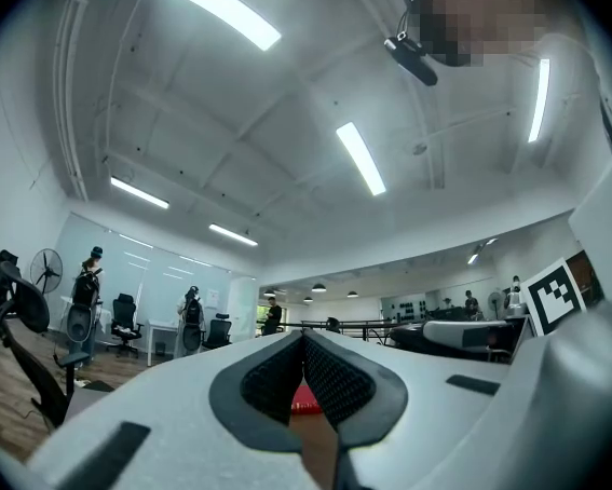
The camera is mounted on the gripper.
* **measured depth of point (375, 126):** 2.21 m
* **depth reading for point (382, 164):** 2.88 m
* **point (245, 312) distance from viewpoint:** 4.57 m
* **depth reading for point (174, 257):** 3.33 m
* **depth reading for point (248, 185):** 3.44 m
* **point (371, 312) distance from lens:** 5.85 m
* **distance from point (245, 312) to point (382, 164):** 5.23 m
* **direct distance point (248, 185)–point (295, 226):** 1.92 m
